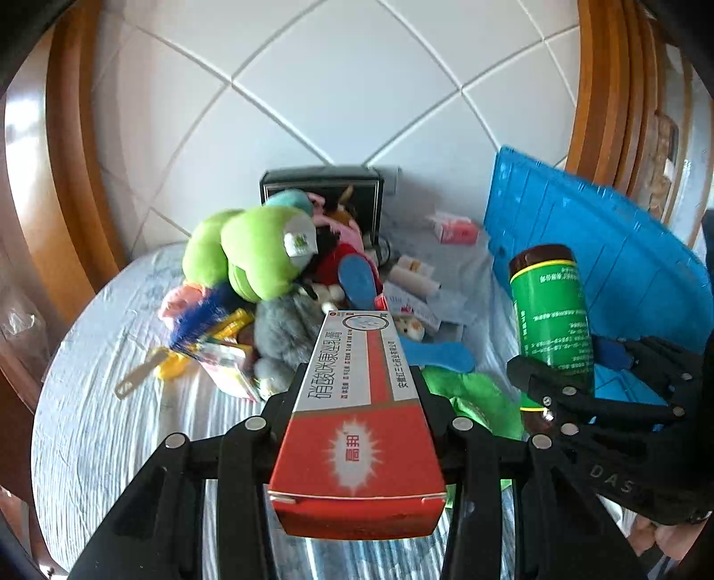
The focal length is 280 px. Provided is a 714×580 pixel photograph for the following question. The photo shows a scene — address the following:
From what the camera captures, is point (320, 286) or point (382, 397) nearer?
point (382, 397)

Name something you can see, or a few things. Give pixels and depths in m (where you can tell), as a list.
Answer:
- green frog toy (259,254): 0.311 m
- black box (321,188)
- blue crate (603,268)
- grey plush (286,330)

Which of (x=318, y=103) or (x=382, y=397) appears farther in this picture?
(x=318, y=103)

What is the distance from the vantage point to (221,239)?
1.105ft

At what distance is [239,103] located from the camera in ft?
1.59

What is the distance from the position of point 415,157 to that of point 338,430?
725 mm

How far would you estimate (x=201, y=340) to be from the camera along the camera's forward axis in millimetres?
319

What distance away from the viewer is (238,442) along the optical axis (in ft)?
0.22

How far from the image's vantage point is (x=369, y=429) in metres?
0.07

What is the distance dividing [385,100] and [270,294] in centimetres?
54.8

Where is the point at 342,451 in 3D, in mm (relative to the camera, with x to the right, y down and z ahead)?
(-3, 41, 66)

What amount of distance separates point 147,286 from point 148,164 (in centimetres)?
34.0

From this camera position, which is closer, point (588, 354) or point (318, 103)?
point (588, 354)

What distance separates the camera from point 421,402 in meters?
0.09

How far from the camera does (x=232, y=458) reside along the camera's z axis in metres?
0.06

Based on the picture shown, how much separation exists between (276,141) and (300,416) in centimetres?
67.3

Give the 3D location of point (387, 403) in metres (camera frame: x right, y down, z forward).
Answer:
(0.011, 0.035, 0.087)

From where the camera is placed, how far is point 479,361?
407 mm
